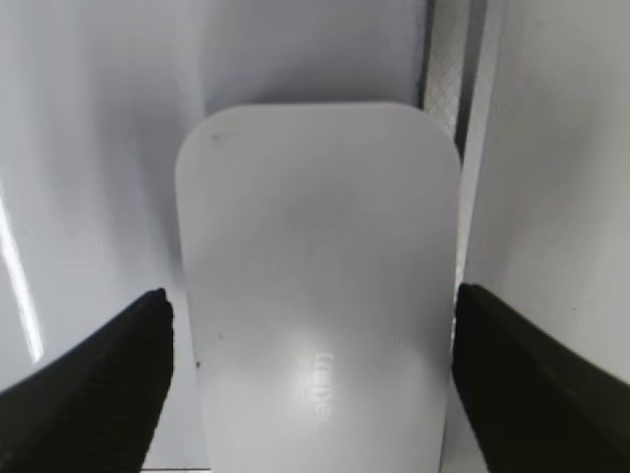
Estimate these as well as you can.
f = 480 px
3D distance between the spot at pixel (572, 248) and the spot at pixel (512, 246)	2 cm
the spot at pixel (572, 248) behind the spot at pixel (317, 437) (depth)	3 cm
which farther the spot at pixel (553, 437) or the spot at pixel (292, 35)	the spot at pixel (292, 35)
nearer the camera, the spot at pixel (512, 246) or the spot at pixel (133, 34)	the spot at pixel (133, 34)
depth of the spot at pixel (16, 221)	14 cm
